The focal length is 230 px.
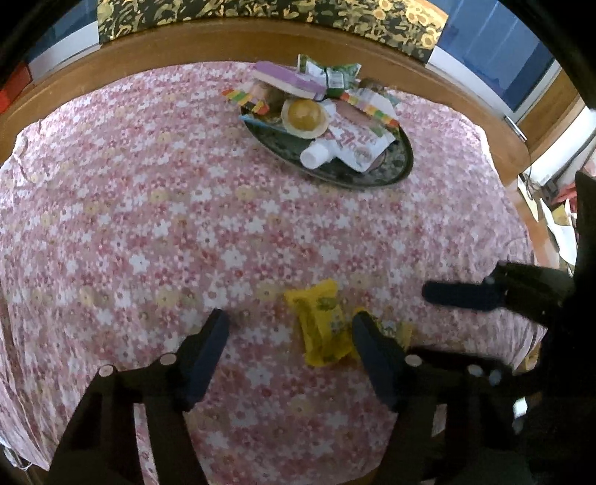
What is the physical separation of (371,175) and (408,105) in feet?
0.634

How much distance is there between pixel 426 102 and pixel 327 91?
0.228 m

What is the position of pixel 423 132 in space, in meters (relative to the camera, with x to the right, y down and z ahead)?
(0.192, -0.172, 0.247)

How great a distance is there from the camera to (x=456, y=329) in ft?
0.451

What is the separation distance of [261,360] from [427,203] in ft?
0.653

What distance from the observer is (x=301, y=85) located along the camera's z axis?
133 mm

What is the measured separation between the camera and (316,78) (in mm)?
157

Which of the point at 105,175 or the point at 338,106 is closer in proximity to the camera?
the point at 105,175

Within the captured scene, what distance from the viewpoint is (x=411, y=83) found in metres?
0.235

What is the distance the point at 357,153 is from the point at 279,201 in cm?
7.5

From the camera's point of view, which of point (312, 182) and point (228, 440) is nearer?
point (228, 440)

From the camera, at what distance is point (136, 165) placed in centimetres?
14.6

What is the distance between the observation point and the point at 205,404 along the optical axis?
94 millimetres

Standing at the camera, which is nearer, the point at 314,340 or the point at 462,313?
the point at 314,340

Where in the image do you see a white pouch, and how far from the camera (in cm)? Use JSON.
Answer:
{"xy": [352, 140], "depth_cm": 16.0}

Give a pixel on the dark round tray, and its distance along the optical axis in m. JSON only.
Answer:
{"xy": [400, 164], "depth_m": 0.192}

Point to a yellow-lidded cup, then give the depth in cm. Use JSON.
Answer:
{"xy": [304, 113], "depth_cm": 15.0}

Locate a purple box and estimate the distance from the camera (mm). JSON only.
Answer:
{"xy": [291, 76], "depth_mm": 129}

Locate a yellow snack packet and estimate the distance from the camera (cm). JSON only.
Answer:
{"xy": [322, 328], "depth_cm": 11.2}

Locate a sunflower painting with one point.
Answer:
[260,9]

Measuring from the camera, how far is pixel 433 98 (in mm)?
256

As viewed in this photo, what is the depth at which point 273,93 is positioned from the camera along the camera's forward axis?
152mm

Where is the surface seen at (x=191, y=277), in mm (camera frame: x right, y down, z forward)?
(-56, 14, 124)
